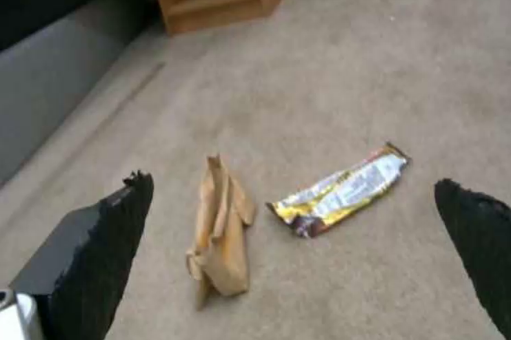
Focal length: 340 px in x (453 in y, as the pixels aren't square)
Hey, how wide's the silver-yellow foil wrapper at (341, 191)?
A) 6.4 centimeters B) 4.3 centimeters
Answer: A)
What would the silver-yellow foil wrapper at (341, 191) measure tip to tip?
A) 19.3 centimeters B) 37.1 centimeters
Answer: A)
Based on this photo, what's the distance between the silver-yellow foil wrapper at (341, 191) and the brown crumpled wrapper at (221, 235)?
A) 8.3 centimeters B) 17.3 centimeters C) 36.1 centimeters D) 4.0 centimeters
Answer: B)
